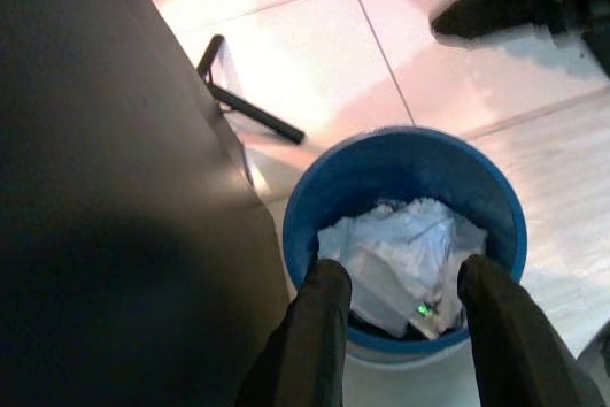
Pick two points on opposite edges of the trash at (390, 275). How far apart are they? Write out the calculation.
Physical size ≈ 19.5 cm
Edge pixels: (375, 325), (414, 201)
Size in the image = √((414 - 375)² + (325 - 201)²) = 130 px
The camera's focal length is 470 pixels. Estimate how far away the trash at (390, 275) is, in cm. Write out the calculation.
Depth = focal length × physical size / size in the image = 470 × 19.5 / 130 = 70.5 cm
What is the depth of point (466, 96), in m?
0.94
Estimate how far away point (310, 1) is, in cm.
107.4
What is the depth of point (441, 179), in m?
0.67
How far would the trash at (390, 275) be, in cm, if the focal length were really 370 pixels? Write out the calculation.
Depth = focal length × physical size / size in the image = 370 × 19.5 / 130 = 55.5 cm
